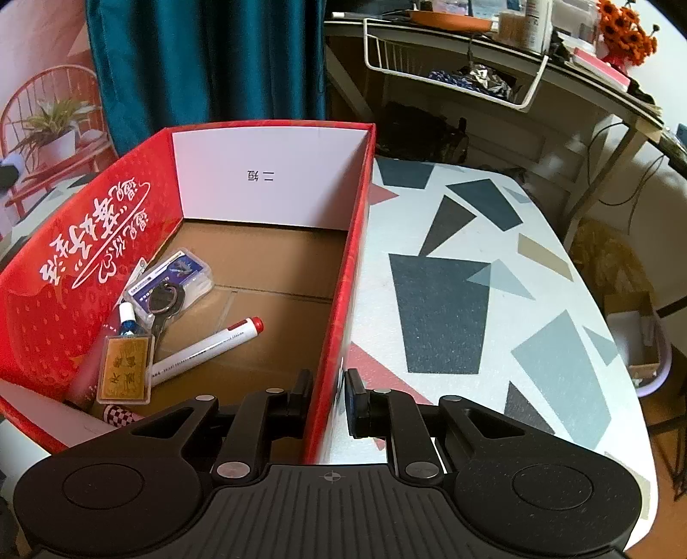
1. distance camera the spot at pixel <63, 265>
18.3 cm from the camera.
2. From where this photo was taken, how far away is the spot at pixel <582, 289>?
Around 31.2 cm.
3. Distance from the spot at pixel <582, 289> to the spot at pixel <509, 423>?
About 36.9 cm.
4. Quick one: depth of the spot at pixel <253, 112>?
The spot at pixel <253, 112> sits about 49.9 cm away.
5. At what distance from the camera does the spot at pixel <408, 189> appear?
It's about 42.7 cm away.
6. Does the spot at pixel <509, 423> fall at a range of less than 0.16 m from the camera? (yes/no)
yes
